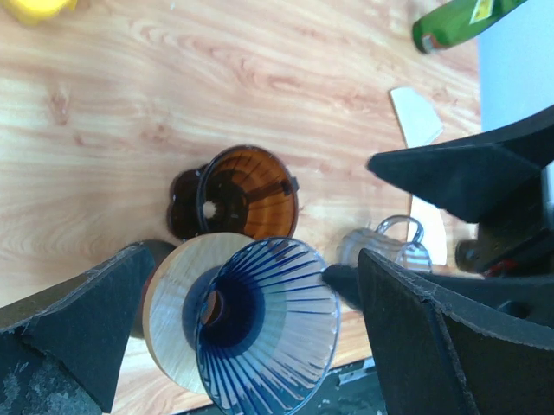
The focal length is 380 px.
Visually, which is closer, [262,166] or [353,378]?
[262,166]

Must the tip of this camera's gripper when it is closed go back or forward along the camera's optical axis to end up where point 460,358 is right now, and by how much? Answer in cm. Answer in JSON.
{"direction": "back", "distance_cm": 7.0}

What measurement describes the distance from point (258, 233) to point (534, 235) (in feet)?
0.77

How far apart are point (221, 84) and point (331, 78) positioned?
0.592 ft

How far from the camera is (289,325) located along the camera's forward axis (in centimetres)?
23.6

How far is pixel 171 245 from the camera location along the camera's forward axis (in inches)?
14.12

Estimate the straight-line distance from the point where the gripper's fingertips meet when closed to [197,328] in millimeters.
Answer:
78

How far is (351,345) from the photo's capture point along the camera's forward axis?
0.52 meters

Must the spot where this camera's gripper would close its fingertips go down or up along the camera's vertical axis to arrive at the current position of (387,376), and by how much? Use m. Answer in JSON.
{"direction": "down", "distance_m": 0.034}

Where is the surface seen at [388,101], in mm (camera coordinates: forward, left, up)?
(599, -173, 166)

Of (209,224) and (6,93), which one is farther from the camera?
(209,224)

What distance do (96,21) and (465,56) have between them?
27.98 inches

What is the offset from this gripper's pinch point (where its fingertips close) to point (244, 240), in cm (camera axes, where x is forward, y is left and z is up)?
(9.3, 1.0, -0.3)

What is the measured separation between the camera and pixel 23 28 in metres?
0.29

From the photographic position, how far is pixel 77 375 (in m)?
0.09

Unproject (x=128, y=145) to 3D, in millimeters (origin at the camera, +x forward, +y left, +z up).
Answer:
(341, 139, 58)

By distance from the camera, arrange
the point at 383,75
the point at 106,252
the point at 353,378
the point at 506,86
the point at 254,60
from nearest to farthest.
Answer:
the point at 106,252 < the point at 254,60 < the point at 353,378 < the point at 383,75 < the point at 506,86

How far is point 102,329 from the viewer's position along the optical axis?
0.10 meters

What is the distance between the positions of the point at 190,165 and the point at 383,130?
337mm

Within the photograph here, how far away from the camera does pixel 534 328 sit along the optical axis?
0.255ft

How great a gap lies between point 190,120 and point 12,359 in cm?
34.2

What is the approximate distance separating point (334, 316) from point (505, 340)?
0.528 ft

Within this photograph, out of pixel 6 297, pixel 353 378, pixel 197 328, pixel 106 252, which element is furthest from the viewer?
pixel 353 378

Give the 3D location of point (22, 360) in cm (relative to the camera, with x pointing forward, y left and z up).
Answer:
(6.8, 4.9, -2.9)

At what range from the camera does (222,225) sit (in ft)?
1.28

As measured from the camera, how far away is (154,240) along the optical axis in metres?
0.35

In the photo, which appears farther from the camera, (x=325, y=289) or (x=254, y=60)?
(x=254, y=60)
